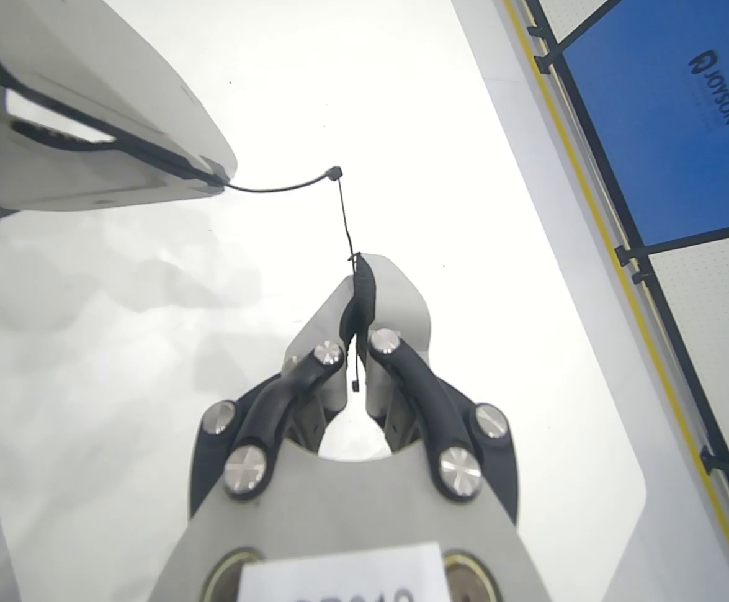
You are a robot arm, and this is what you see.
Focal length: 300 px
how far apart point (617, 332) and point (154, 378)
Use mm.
2355

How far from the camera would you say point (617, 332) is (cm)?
179.5

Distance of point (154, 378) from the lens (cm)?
18.6

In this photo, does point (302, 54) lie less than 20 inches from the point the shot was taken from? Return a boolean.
true

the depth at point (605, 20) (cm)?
177.8

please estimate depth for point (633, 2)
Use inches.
64.6

